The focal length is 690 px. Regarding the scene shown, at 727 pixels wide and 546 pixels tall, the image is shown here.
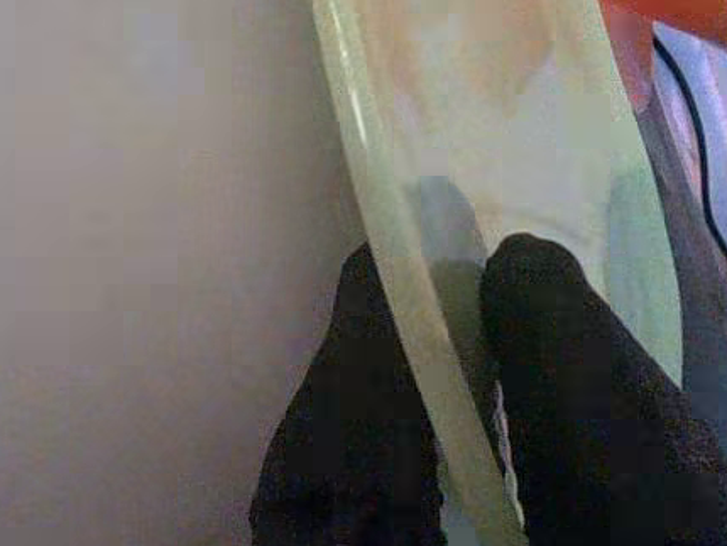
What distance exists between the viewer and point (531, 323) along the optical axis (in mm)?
73

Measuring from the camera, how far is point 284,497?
0.063 meters

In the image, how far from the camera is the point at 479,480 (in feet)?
0.216

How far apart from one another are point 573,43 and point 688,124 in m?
0.335

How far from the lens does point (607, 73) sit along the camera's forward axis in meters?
0.211

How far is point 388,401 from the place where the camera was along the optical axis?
0.065m

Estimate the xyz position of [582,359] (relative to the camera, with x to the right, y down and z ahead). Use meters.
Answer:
(0.022, 0.009, 0.068)

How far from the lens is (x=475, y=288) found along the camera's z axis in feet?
0.280

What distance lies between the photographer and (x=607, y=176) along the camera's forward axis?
205 mm

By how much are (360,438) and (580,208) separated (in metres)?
0.143

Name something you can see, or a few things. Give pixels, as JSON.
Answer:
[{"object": "plate", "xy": [479, 163]}]

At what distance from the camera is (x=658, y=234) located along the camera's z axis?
0.212 m

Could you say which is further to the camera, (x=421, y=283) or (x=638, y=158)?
(x=638, y=158)

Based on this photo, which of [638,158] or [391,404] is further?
[638,158]

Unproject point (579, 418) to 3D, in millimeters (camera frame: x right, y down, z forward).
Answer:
(20, 14, 64)

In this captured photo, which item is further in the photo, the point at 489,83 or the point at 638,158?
the point at 638,158

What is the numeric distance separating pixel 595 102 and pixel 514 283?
151mm
